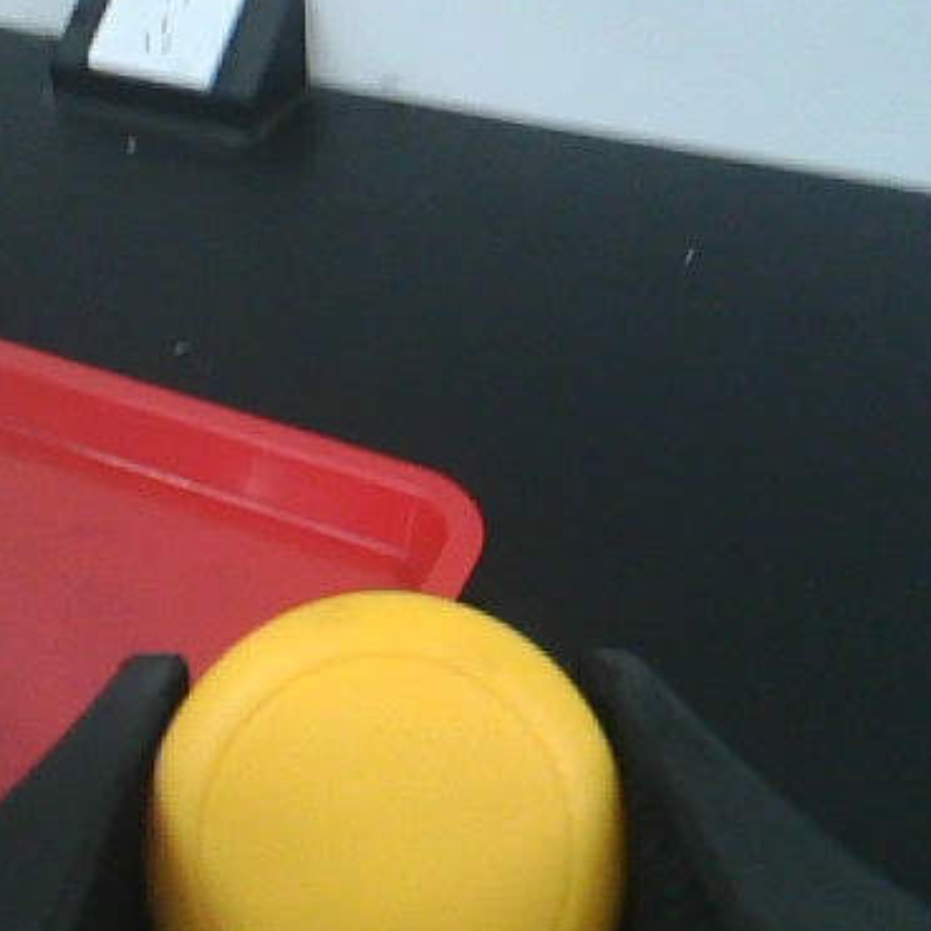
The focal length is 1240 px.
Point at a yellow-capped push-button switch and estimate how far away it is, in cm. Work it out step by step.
Pixel: (389, 818)
Opposite edges: (152, 837), (621, 837)
Apparent span = 621 - 152 = 469 px
Real span ≈ 3.7 cm
Depth = focal length · real span / apparent span = 1240 · 3.7 / 469 = 9.8 cm
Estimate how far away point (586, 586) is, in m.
0.507
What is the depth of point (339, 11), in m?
0.819
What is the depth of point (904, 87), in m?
0.727
